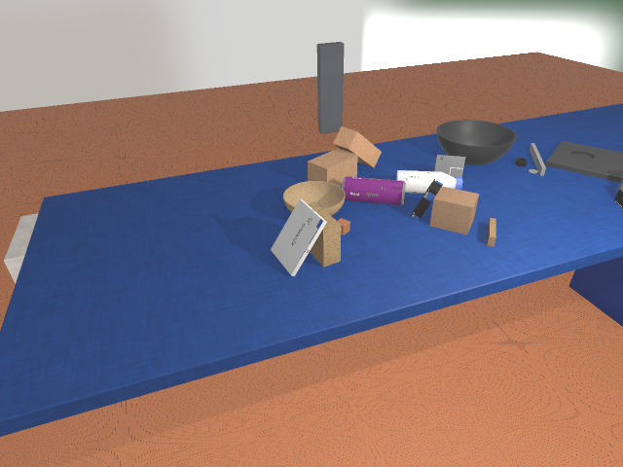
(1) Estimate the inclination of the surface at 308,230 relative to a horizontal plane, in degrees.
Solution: Approx. 54 deg
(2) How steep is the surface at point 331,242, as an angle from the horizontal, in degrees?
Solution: Approx. 90 deg
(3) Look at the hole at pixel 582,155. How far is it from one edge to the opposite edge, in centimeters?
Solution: Approx. 5 cm
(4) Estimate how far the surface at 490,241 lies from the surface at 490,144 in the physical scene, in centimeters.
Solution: Approx. 46 cm
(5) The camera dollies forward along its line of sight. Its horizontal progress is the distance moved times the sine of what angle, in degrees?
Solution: Approx. 57 deg
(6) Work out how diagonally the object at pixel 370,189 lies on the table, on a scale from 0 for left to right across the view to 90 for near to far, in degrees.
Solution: Approx. 13 deg
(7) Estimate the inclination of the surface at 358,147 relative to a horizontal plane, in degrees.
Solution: Approx. 89 deg
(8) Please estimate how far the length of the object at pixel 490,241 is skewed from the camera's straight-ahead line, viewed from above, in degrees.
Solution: Approx. 20 deg
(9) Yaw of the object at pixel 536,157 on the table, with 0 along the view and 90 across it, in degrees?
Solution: Approx. 15 deg
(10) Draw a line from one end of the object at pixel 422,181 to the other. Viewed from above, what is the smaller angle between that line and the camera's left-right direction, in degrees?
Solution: Approx. 8 deg
